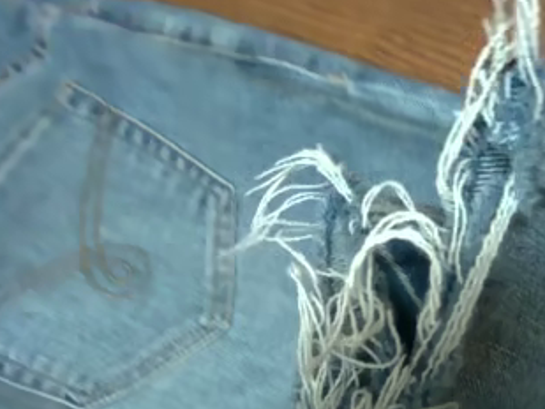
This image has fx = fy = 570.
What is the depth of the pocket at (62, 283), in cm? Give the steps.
Actual span ~ 12.8 cm
Edge pixels: (25, 387), (124, 114)
Span in pixels = sqrt((124 - 25)**2 + (387 - 114)**2) = 290 px
Distance from the camera = focal length * actual span / span in pixels = 570 * 12.8 / 290 = 25.2 cm
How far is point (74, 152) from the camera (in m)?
0.26
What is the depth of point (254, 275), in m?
0.23
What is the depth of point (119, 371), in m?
0.23
